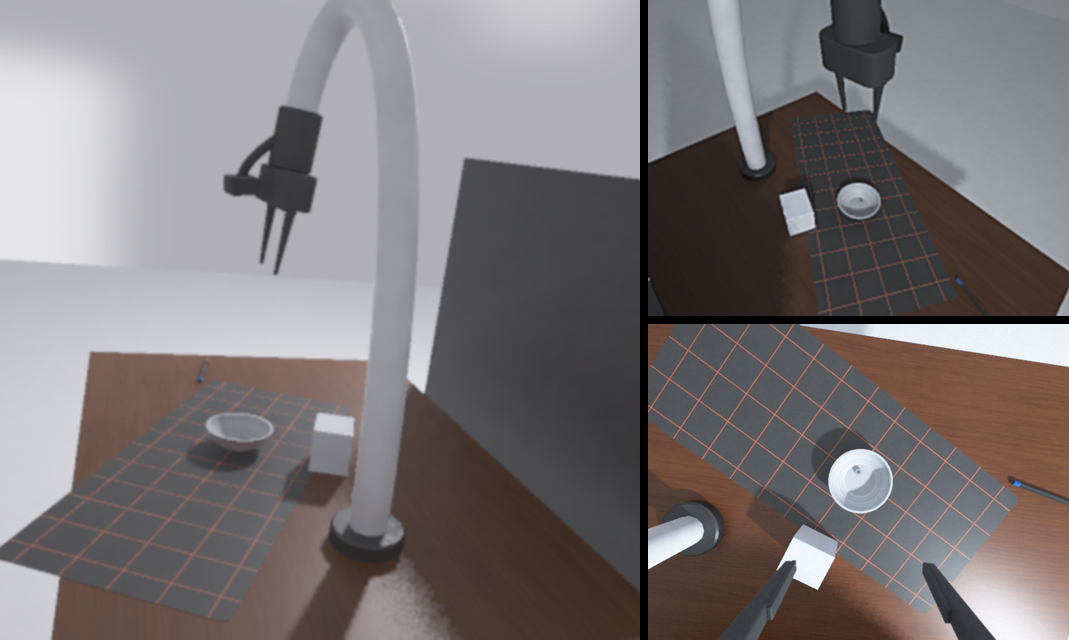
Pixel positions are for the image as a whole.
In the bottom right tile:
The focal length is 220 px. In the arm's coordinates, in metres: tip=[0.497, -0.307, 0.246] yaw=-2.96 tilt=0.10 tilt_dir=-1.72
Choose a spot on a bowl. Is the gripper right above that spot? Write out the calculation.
Bowl: at (862, 485)
Where the gripper would land: (855, 489)
Error right in the picture ≈ 0.012 m
Error up in the picture ≈ 0.006 m
Picture right, in the arm's axes = (cos(yaw), sin(yaw)) = (cos(-2.96), sin(-2.96)) = (-0.984, -0.181)
Picture up, in the arm's axes = (-sin(yaw), cos(yaw)) = (0.181, -0.984)
Move = error right × picture right + error up × picture up = 0.012 × (-0.984, -0.181) + 0.006 × (0.181, -0.984) = (-0.011, -0.008) m
New position = tip + move = (0.497, -0.307) + (-0.011, -0.008) = (0.486, -0.315) m
Length of the move = √((-0.011)² + (-0.008)²) = 0.014 m
Lined up (within 0.02 m)? 0.014 < 0.02, so yes
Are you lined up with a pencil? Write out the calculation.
Pencil: at (1040, 492)
Where the gripper would land: (855, 489)
Error right in the picture ≈ 0.311 m
Error up in the picture ≈ -0.002 m
Picture right, in the arm's axes = (cos(yaw), sin(yaw)) = (cos(-2.96), sin(-2.96)) = (-0.984, -0.181)
Picture up, in the arm's axes = (-sin(yaw), cos(yaw)) = (0.181, -0.984)
Move = error right × picture right + error up × picture up = 0.311 × (-0.984, -0.181) + (-0.002) × (0.181, -0.984) = (-0.306, -0.054) m
New position = tip + move = (0.497, -0.307) + (-0.306, -0.054) = (0.191, -0.361) m
Length of the move = √((-0.306)² + (-0.054)²) = 0.311 m
Lined up (within 0.02 m)? 0.311 ≥ 0.02, so no
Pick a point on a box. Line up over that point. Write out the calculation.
Box: at (810, 556)
Where the gripper would land: (855, 489)
Error right in the picture ≈ -0.062 m
Error up in the picture ≈ -0.089 m
Picture right, in the arm's axes = (cos(yaw), sin(yaw)) = (cos(-2.96), sin(-2.96)) = (-0.984, -0.181)
Picture up, in the arm's axes = (-sin(yaw), cos(yaw)) = (0.181, -0.984)
Move = error right × picture right + error up × picture up = -0.062 × (-0.984, -0.181) + (-0.089) × (0.181, -0.984) = (0.045, 0.099) m
New position = tip + move = (0.497, -0.307) + (0.045, 0.099) = (0.542, -0.208) m
Length of the move = √(0.045² + 0.099²) = 0.109 m
Lined up before the move (within 0.02 m)? 0.109 ≥ 0.02, so no
